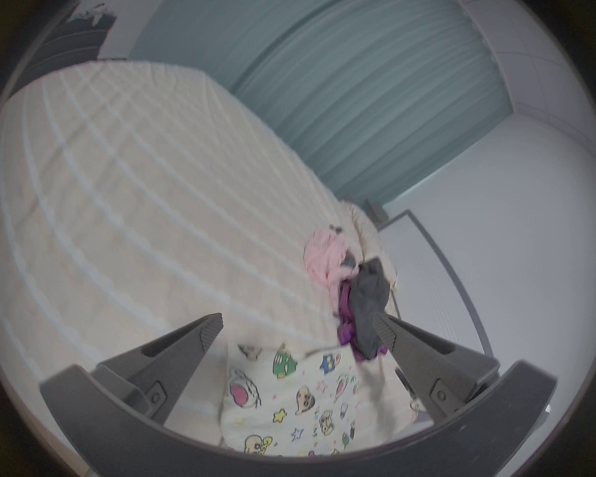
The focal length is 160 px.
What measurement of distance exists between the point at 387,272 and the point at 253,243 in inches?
36.71

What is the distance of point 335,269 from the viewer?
0.471 m

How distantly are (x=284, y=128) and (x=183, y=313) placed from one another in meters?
1.411

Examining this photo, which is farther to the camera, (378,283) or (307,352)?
(378,283)

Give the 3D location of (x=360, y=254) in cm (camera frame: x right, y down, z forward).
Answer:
(36.5, 9.1, 89.1)

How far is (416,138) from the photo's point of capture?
42.63 inches

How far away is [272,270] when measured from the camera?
13.54 inches

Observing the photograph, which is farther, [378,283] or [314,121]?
[314,121]

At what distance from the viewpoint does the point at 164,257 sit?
0.190 m

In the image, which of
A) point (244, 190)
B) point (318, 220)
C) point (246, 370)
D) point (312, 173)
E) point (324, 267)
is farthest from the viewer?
point (312, 173)

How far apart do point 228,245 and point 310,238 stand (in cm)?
31.5

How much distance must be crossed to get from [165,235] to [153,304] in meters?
0.106

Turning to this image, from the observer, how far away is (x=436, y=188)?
1193 millimetres

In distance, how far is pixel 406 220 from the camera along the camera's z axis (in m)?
1.277

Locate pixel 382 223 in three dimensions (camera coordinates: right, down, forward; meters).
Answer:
(0.832, -0.152, 1.463)

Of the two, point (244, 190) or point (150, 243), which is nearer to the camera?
point (150, 243)

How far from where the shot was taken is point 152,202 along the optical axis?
0.206 meters

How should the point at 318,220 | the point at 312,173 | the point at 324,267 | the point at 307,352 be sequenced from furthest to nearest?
the point at 312,173, the point at 318,220, the point at 324,267, the point at 307,352

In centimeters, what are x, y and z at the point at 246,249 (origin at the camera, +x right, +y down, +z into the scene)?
(-10.2, 2.2, 31.8)

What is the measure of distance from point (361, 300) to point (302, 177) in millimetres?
690

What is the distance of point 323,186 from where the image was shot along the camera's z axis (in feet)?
3.704

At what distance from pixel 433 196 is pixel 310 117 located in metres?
1.280

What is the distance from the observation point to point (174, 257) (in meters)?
0.201
